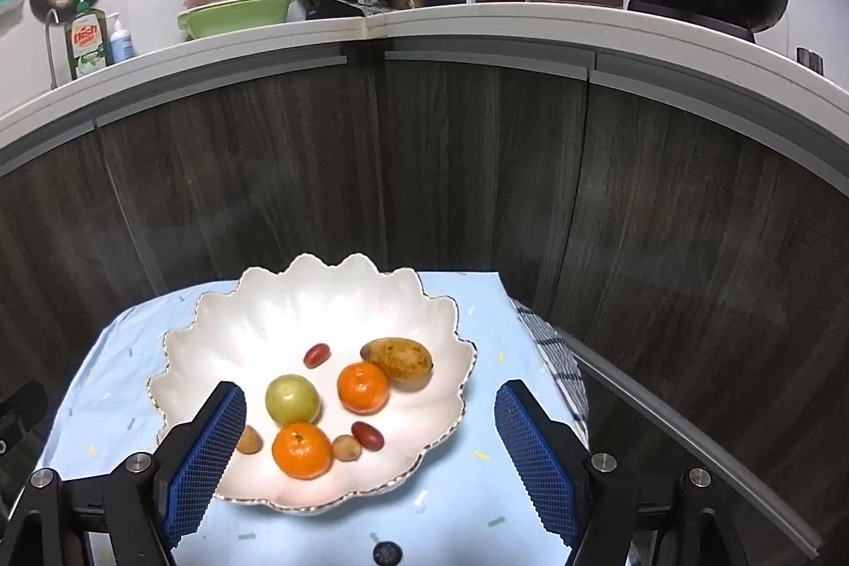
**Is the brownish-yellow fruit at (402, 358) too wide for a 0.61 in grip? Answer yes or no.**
Yes.

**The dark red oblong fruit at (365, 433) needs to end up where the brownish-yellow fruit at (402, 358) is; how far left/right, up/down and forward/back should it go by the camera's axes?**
Right: 1.2 in; up: 2.3 in; forward: 0.9 in.

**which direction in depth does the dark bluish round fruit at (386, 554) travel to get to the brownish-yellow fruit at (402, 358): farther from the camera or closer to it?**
Farther.

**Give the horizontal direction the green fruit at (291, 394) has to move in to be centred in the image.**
Right.

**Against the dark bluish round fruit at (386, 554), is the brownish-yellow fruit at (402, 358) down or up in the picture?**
Up.

